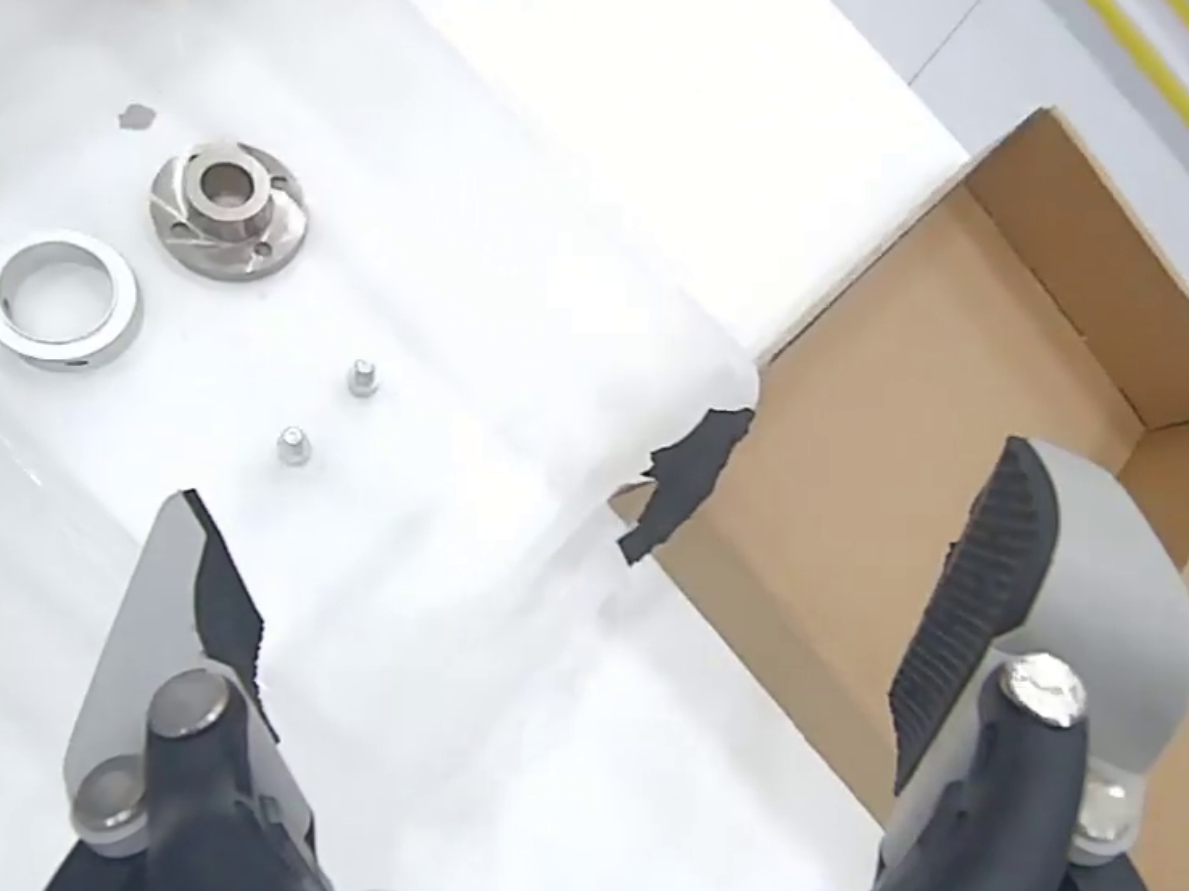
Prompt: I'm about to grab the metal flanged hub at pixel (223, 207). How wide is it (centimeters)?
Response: 5.6 centimetres

